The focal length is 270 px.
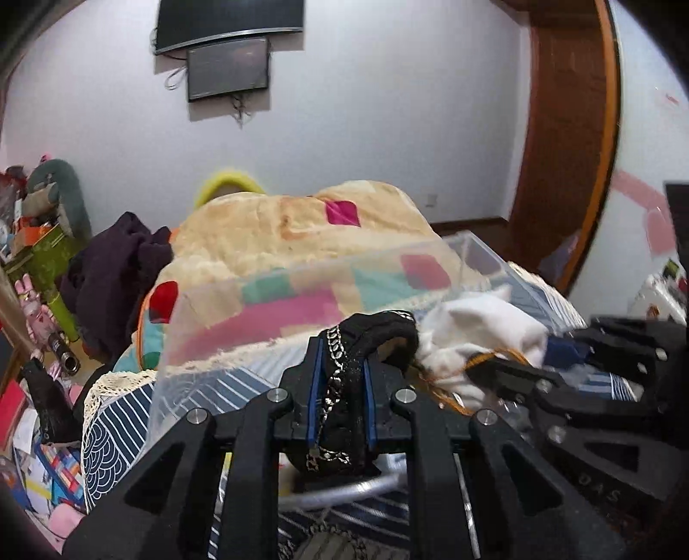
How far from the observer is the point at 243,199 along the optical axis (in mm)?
634

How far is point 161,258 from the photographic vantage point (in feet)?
1.593

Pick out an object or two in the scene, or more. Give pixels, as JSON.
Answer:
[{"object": "chain", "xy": [340, 370]}, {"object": "clear box", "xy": [301, 293]}]

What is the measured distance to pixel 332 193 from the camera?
68.6cm

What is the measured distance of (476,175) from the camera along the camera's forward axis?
1718 mm

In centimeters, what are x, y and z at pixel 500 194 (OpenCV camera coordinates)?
(132.9, -72.2, 190.6)

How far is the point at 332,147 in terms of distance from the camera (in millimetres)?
1304

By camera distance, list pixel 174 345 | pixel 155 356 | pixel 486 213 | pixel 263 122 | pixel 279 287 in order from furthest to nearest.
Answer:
1. pixel 486 213
2. pixel 263 122
3. pixel 155 356
4. pixel 279 287
5. pixel 174 345

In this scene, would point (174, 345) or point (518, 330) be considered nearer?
point (518, 330)

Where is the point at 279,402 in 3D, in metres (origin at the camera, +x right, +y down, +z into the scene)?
(-0.020, 0.038, 0.074)

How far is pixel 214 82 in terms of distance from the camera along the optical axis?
2.758 ft

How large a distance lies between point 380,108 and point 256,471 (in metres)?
1.568

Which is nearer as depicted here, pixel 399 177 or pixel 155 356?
pixel 155 356

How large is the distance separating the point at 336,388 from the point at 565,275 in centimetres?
145.7

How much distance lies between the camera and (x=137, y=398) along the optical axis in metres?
0.175

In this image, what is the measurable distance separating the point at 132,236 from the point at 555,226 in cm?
235.2

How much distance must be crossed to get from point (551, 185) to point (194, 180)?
2364 millimetres

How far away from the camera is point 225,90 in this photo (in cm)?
88.5
